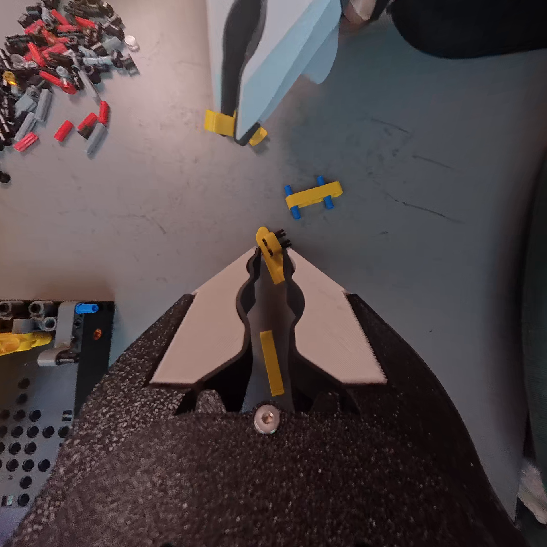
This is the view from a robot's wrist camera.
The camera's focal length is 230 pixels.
The grey table at [148, 207] lies at a distance from pixel [199, 18] of about 15.5 cm.
The grey table at [148, 207] is at a depth of 16.2 cm.
Seen from the camera, pixel [136, 341] lies at a depth of 7.5 cm.
